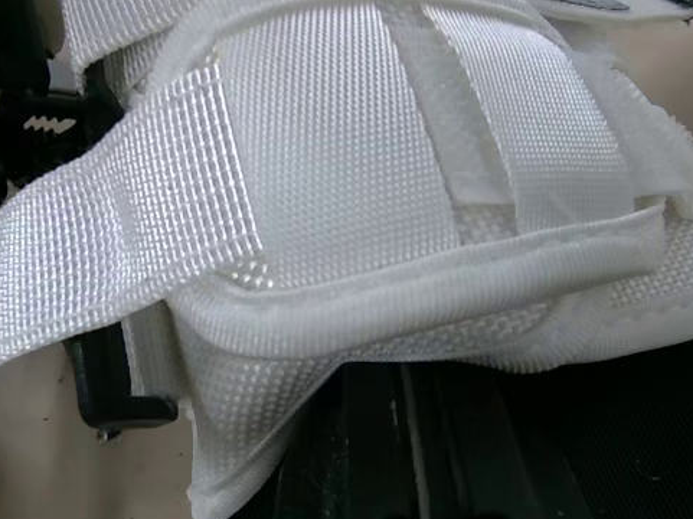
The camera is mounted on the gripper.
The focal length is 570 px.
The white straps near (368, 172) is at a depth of 7 cm.
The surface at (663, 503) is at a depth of 8 cm.
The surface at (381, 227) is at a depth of 7 cm.
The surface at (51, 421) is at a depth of 13 cm.
